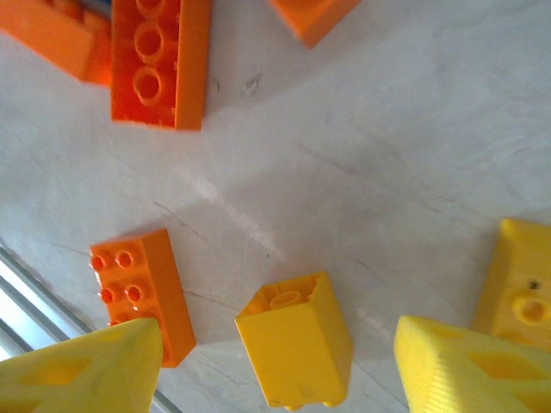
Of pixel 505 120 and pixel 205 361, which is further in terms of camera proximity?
pixel 205 361

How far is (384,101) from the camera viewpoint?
0.126 m

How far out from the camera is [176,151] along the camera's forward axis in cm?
15.7

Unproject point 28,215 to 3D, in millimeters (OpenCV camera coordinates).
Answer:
(-141, 5, 194)

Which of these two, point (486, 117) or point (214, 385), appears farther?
point (214, 385)

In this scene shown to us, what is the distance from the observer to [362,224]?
13.7 cm

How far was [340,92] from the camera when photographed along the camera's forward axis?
130 mm

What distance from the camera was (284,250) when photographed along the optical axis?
0.491 ft

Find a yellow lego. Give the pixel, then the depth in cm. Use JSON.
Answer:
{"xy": [294, 354], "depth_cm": 12.3}

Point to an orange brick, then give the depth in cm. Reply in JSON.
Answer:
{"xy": [141, 293], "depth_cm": 14.9}

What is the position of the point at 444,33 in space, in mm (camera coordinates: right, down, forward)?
(60, -60, 116)

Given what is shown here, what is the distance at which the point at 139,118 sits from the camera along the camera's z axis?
13.6 cm

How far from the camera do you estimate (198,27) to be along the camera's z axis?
0.430 ft

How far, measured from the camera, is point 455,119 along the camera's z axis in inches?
4.72

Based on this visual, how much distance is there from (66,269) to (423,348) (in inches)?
7.56

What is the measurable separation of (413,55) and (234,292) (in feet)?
0.407

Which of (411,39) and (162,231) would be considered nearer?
(411,39)

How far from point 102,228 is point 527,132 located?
0.193 meters

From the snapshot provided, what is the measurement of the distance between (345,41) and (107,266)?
13.9cm
